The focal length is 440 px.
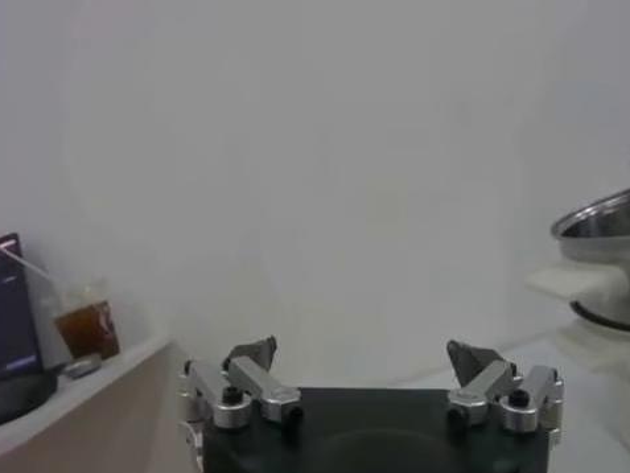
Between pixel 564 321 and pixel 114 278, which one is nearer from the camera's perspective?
pixel 564 321

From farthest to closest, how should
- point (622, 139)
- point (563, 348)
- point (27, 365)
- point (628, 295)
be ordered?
point (27, 365)
point (622, 139)
point (563, 348)
point (628, 295)

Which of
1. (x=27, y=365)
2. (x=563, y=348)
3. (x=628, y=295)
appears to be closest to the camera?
(x=628, y=295)

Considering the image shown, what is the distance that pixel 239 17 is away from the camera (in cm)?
70.2

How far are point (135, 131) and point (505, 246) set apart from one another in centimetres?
63.7

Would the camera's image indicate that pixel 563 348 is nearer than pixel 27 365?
Yes

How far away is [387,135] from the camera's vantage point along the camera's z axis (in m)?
0.687

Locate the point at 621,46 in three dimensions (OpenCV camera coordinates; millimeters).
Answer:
(462, -286, 619)

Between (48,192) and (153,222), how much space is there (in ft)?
0.632

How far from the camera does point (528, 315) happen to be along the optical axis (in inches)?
26.99

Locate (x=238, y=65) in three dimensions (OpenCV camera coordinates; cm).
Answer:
(-12.2, -27.5, 71.0)

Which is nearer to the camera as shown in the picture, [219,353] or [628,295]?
[628,295]

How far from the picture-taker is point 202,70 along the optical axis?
71.9cm

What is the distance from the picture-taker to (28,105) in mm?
765

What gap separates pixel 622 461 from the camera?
1.257ft

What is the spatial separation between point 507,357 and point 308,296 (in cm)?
33.3

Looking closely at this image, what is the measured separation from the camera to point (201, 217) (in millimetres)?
744

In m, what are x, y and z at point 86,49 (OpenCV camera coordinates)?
(-0.375, -0.308, 0.742)

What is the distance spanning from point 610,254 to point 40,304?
850 mm

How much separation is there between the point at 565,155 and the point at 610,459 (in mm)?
440

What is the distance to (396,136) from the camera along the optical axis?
2.248 feet

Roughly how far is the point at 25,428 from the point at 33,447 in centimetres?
39.9

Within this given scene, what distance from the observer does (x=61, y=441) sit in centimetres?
79.6
